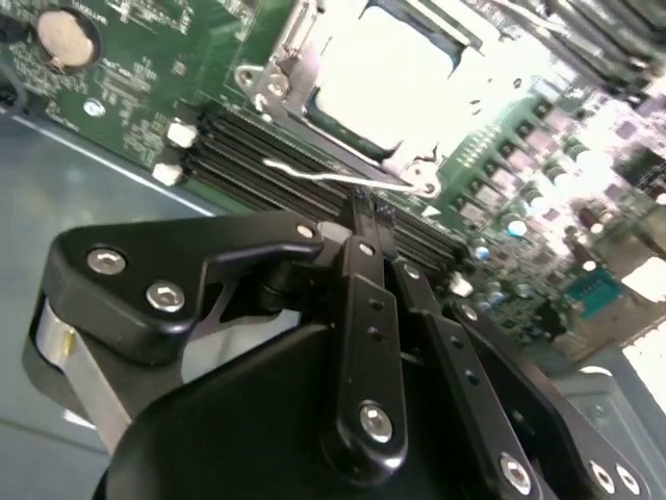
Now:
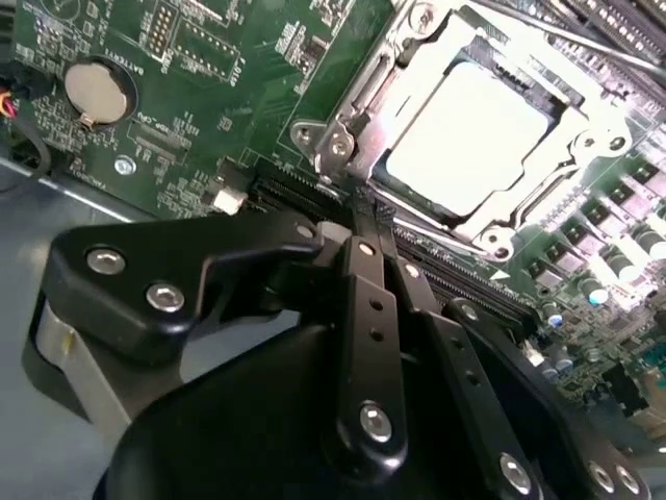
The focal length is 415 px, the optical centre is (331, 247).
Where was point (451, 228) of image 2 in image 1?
[380, 163]
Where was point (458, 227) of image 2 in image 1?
[385, 161]
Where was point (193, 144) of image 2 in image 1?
[151, 87]
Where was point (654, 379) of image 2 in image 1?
[578, 312]
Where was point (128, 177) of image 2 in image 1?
[97, 119]
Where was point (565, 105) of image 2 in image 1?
[465, 46]
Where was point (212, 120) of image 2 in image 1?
[167, 64]
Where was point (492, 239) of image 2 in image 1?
[416, 172]
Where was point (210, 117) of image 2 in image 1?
[165, 61]
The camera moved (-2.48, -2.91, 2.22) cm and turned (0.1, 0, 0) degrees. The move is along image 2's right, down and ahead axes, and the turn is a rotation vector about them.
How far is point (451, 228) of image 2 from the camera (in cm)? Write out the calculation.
In image 1: (380, 163)
Lens distortion: small
Without the rotation = (380, 163) rotated by (-0.1, 0, 0) degrees = (380, 164)
Shift in x = 380 - 451 = -71 px
Pixels from centre = 380 - 331 = 49 px
Depth = (focal length · move right - pixels from centre · move ahead) / shift = (415 · (-2.48) - 49 · 2.22) / (-71) = (-1029.2 - 108.78) / (-71) = -1137.98 / (-71) = 16.0 cm
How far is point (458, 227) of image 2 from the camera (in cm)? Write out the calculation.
In image 1: (385, 161)
Lens distortion: small
Without the rotation = (385, 161) rotated by (-0.1, 0, 0) degrees = (385, 162)
Shift in x = 385 - 458 = -73 px
Pixels from centre = 385 - 331 = 54 px
Depth = (focal length · move right - pixels from centre · move ahead) / shift = (415 · (-2.48) - 54 · 2.22) / (-73) = (-1029.2 - 119.88) / (-73) = -1149.08 / (-73) = 15.7 cm
